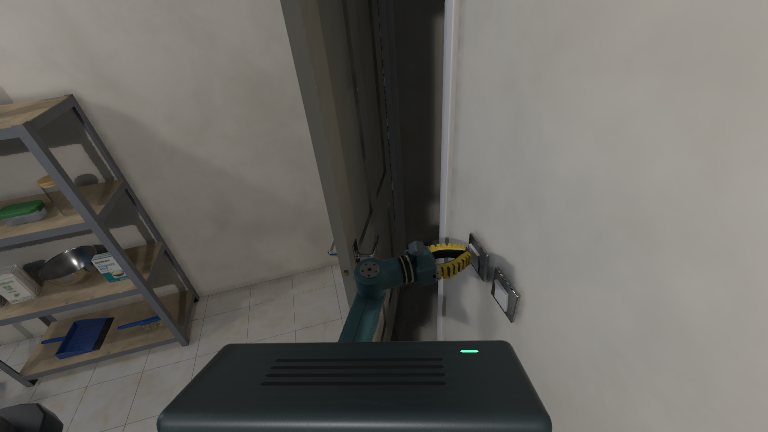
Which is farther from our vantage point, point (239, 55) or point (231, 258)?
point (231, 258)

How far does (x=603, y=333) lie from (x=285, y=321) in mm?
2055

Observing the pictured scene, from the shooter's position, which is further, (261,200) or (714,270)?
(261,200)

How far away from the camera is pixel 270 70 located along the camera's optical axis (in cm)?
172.5

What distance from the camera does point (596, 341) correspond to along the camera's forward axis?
47.9 centimetres

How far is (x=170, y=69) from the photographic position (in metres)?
1.613

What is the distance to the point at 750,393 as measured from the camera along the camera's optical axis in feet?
0.986

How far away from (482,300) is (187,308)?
2113 millimetres

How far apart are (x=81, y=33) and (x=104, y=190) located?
28.68 inches

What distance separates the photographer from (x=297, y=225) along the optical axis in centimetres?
230.3

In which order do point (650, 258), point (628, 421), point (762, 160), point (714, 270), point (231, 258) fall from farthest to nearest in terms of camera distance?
point (231, 258)
point (628, 421)
point (650, 258)
point (714, 270)
point (762, 160)

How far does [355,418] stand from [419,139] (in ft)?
6.856

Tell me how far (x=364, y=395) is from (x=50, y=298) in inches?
93.80

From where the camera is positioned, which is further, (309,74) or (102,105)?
(102,105)

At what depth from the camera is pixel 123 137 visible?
1726 millimetres

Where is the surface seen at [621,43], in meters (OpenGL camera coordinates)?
(0.243, 0.177, -0.346)

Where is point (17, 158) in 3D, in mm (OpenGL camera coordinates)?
(-1800, 282, -1659)

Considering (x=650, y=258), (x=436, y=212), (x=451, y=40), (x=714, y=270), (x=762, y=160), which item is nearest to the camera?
(x=762, y=160)

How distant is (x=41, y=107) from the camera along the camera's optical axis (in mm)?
1433

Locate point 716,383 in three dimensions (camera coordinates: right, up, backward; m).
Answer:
(0.323, -0.163, -0.328)

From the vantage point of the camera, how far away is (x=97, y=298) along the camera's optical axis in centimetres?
176.3

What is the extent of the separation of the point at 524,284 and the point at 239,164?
1.776 metres

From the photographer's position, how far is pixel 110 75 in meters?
1.566
